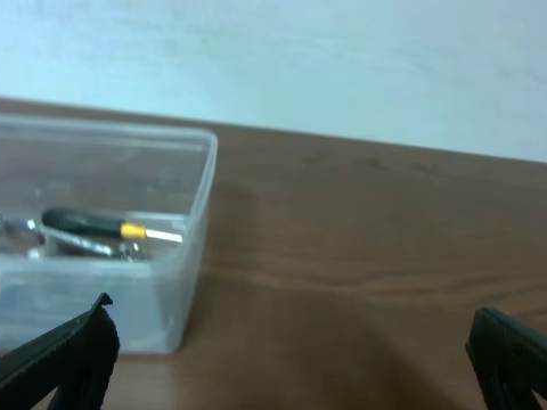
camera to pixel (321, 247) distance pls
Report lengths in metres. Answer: Somewhere near 0.378 m.
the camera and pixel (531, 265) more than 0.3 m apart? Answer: yes
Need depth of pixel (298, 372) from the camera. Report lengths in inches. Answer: Depth: 10.3 in.
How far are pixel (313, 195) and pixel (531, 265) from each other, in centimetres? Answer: ~24.9 cm
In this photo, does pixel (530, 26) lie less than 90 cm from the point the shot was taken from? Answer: yes
